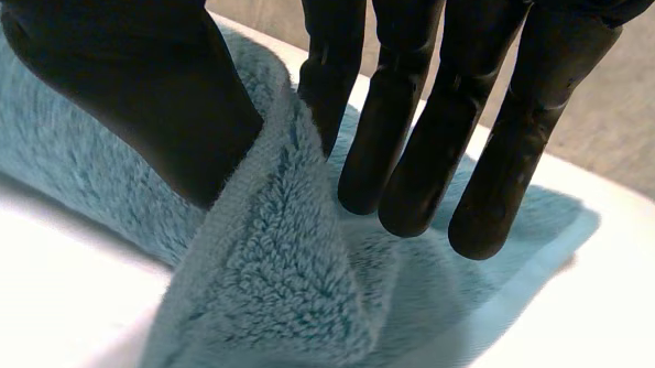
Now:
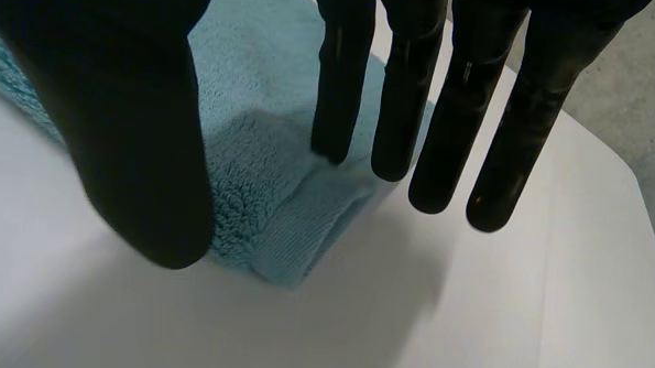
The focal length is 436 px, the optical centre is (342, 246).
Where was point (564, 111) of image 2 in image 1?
[583, 169]
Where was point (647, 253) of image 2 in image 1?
out of view
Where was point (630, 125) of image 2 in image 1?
[645, 168]
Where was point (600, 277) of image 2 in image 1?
out of view
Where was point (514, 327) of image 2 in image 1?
out of view
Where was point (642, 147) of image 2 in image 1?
out of view
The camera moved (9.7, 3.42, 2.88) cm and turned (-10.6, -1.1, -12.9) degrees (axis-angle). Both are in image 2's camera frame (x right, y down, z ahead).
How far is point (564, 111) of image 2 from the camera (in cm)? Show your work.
In image 1: (583, 169)
Lens distortion: small
Corrected for the turn = (583, 169) rotated by (10.6, 1.1, 12.9) degrees = (625, 143)
Parallax in x = 625 − 564 = 61 px
Pixels from centre = 625 − 342 = 283 px
Depth = (focal length × move right − pixels from centre × move ahead) / parallax = (436 × 9.7 − 283 × 2.88) / 61 = (4229.2 − 815.04) / 61 = 3414.16 / 61 = 56.0 cm
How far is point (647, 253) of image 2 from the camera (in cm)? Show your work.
In image 1: out of view, so can't triangulate
Depth ≈ 36.4 cm
